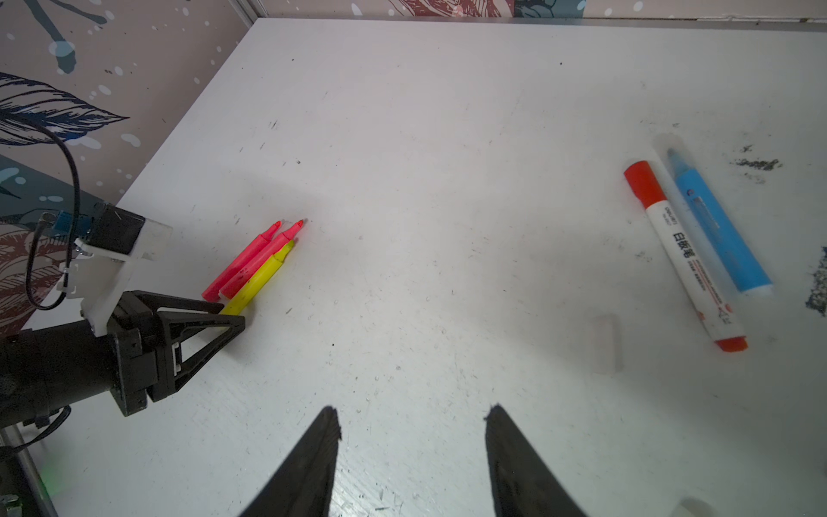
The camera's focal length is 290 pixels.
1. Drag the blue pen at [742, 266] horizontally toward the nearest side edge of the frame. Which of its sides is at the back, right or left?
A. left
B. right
A
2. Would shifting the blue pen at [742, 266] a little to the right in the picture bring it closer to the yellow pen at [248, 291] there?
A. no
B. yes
A
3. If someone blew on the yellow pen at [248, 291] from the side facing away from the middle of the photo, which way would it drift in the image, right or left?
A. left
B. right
B
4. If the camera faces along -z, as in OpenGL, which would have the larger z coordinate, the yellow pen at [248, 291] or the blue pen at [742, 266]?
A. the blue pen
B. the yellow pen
A
